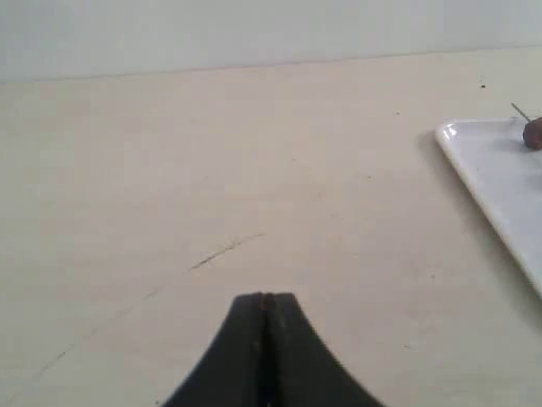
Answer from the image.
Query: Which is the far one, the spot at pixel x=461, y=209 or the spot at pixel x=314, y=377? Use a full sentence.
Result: Given the spot at pixel x=461, y=209 and the spot at pixel x=314, y=377, the farther one from the lens is the spot at pixel x=461, y=209.
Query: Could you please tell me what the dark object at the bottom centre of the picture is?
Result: The gripper's dark fingers
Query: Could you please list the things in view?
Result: A pale tabletop with dark scratches, part of a white tray holding a small reddish-brown object with a thin stem, and a dark gripper.
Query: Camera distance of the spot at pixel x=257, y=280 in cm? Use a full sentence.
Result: The camera sees the spot at pixel x=257, y=280 at a depth of 35.7 cm.
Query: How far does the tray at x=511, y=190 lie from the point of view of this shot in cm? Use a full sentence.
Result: In camera coordinates, the tray at x=511, y=190 has a depth of 42.7 cm.
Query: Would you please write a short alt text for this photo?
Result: A dark gripper points over a mostly empty, scuffed pale table, with a white tray partly visible at the edge.
